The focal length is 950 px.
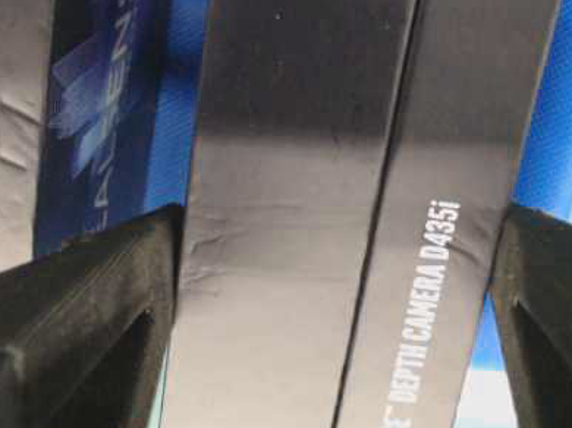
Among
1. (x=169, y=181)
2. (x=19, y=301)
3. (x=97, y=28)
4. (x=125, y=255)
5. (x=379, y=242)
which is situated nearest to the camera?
(x=19, y=301)

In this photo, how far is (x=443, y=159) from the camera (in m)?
0.149

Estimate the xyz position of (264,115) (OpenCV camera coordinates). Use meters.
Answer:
(-0.003, -0.015, 0.146)

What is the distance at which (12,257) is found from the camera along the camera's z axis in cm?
17.0

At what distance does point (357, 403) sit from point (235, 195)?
0.148 feet

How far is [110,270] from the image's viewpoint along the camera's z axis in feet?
0.413

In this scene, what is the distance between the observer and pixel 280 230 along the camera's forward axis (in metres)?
0.153

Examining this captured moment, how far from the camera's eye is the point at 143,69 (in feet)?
0.759

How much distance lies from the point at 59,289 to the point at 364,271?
5.9 cm

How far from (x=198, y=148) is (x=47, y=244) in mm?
47

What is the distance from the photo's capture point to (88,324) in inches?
4.64

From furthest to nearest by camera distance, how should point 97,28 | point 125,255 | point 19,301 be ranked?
1. point 97,28
2. point 125,255
3. point 19,301

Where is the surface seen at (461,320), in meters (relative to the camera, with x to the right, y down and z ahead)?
(0.030, 0.018, 0.161)

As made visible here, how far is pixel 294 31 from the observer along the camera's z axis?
0.141 meters

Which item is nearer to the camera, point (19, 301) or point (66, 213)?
point (19, 301)

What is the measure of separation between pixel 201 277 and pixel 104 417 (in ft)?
0.113

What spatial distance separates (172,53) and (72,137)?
0.235ft

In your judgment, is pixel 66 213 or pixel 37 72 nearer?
pixel 37 72

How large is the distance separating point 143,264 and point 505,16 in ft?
0.214

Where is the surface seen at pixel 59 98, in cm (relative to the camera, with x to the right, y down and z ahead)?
(-3.9, -2.0, 16.8)

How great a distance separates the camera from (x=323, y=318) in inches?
6.29

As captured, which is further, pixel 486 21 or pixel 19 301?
pixel 486 21

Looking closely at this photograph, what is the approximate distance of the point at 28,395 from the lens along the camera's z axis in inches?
3.97
